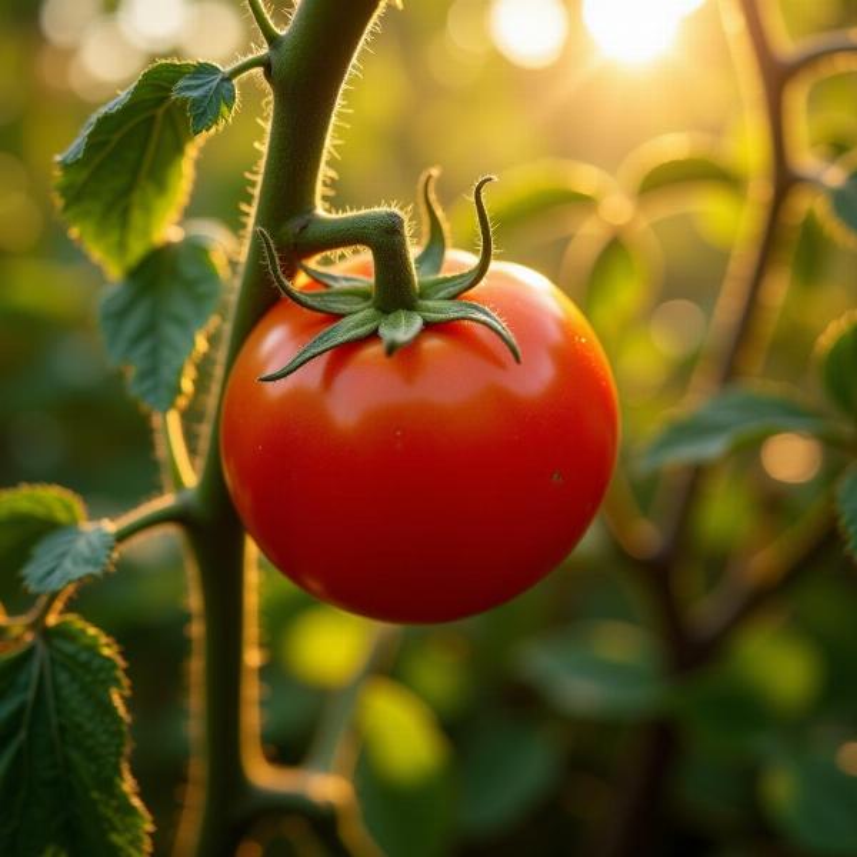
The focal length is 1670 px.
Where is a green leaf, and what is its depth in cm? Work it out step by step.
Position in the image: (129, 172)
Edge pixels: (97, 260), (166, 63)
Span in pixels = sqrt((166 - 97)**2 + (260 - 63)**2) = 209 px
True span ~ 4.1 cm
Distance from the camera = focal length * true span / span in pixels = 1670 * 4.1 / 209 = 32.8 cm
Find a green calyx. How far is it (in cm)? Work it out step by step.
Position in the image: (394, 290)
Edge pixels: (260, 379), (489, 262)
Span in pixels = sqrt((489 - 260)**2 + (379 - 262)**2) = 257 px
True span ~ 4.6 cm
Distance from the camera = focal length * true span / span in pixels = 1670 * 4.6 / 257 = 29.9 cm
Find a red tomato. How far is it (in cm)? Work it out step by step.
Position in the image: (424, 452)
Edge pixels: (233, 494), (616, 409)
Span in pixels = sqrt((616 - 233)**2 + (494 - 409)**2) = 392 px
True span ~ 6.8 cm
Distance from the camera = focal length * true span / span in pixels = 1670 * 6.8 / 392 = 29.0 cm
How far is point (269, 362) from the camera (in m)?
0.294
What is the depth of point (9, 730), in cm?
32.2
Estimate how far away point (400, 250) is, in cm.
29.3
